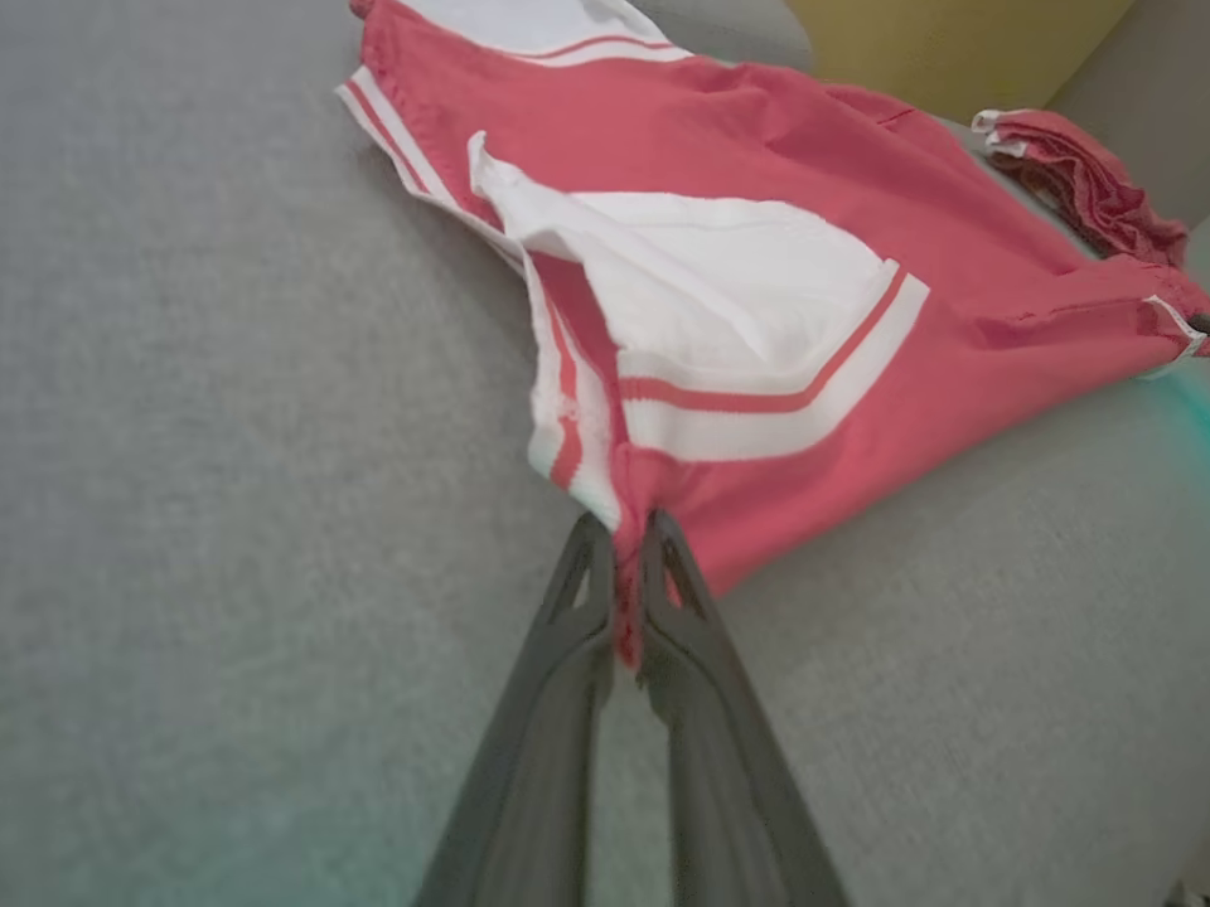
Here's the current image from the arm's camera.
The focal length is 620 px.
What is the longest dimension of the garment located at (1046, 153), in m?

0.185 m

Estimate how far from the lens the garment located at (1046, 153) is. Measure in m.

0.422 m

